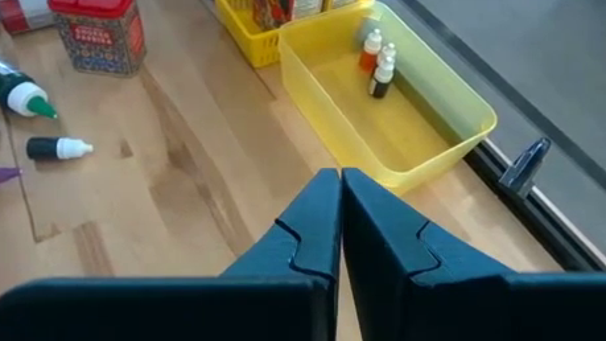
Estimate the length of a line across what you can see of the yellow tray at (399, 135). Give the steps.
Physical size ≈ 13.9 cm
Edges: (323, 141), (423, 41)
Apparent size = √((423 - 323)² + (141 - 41)²) = 141 px
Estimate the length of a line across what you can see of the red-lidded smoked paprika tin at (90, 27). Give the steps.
Physical size ≈ 7.2 cm
Edges: (59, 35), (139, 16)
Apparent size = √((139 - 59)² + (35 - 16)²) = 82 px
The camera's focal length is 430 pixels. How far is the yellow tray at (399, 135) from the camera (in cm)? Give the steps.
Distance from the camera = focal length × physical size / apparent size = 430 × 13.9 / 141 = 42.4 cm
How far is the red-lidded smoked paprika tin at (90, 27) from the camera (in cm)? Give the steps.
Distance from the camera = focal length × physical size / apparent size = 430 × 7.2 / 82 = 37.8 cm
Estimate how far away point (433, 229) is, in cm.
7.2
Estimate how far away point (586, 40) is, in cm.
197.6
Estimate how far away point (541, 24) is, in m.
2.015
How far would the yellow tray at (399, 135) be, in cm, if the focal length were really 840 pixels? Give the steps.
Distance from the camera = focal length × physical size / apparent size = 840 × 13.9 / 141 = 82.8 cm
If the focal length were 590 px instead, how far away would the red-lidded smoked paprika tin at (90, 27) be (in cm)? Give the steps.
Distance from the camera = focal length × physical size / apparent size = 590 × 7.2 / 82 = 51.8 cm
